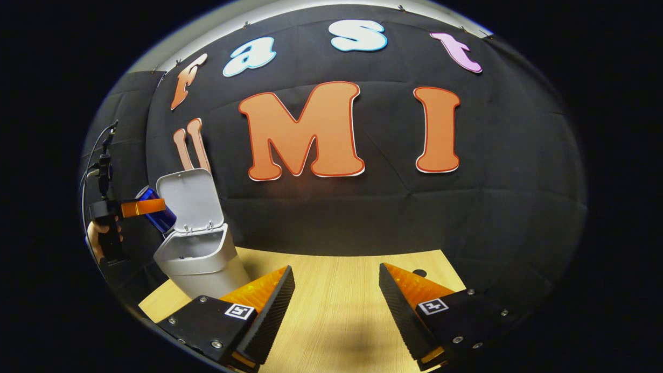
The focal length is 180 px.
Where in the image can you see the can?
[160, 217]

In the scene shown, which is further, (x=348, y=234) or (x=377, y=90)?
(x=348, y=234)

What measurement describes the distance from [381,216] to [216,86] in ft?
2.82

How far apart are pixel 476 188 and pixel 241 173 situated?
2.866ft

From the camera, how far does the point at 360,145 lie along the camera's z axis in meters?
0.49

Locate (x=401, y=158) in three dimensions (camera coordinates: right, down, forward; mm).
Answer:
(209, -97, 490)

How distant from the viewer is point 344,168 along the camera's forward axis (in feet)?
1.72

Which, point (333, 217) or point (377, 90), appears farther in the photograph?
point (333, 217)

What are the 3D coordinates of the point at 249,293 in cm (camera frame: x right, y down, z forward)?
(-5.4, 7.8, 8.4)

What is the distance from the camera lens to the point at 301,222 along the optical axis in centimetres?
60.7

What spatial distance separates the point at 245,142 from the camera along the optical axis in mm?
531

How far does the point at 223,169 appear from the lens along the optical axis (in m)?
0.57

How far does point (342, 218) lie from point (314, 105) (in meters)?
0.42

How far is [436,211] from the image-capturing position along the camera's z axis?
1.776 feet

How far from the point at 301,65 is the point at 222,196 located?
62.0cm

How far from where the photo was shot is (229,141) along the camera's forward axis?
0.54 metres

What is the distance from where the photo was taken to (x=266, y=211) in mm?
608
